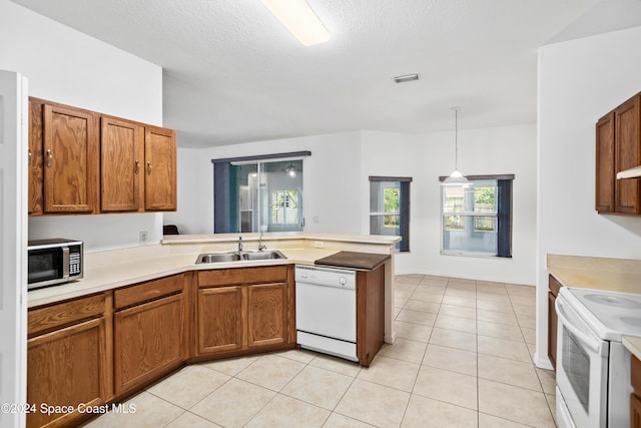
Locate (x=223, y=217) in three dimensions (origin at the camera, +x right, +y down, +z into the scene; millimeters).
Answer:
(-2207, 69, 6695)

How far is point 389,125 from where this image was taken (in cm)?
503

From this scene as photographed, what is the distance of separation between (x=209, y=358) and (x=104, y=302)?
1055 millimetres

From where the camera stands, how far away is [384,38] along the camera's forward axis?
2.35 metres

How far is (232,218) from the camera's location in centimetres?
674

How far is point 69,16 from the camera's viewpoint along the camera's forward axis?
2072 millimetres

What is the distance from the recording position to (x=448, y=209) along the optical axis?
5.58m

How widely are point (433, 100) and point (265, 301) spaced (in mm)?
3198

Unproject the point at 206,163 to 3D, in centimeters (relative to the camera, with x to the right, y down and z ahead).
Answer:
(-268, -118, 690)

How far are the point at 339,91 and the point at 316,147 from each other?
2.26 m

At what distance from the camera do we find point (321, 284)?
8.53ft

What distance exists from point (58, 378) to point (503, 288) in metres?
5.49

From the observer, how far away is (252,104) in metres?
3.98

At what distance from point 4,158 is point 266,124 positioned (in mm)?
3911

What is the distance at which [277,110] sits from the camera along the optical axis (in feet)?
13.9

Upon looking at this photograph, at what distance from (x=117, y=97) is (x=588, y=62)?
12.7ft

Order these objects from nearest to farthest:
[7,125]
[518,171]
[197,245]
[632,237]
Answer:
[7,125] < [632,237] < [197,245] < [518,171]

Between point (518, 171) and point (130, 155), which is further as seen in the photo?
point (518, 171)

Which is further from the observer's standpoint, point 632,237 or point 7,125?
point 632,237

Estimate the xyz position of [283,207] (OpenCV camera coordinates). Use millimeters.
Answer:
(-781, -128, 6262)

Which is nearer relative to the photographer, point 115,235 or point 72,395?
point 72,395

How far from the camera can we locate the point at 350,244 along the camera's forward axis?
3.12 m

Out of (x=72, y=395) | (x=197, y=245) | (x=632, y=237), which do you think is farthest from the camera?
(x=197, y=245)
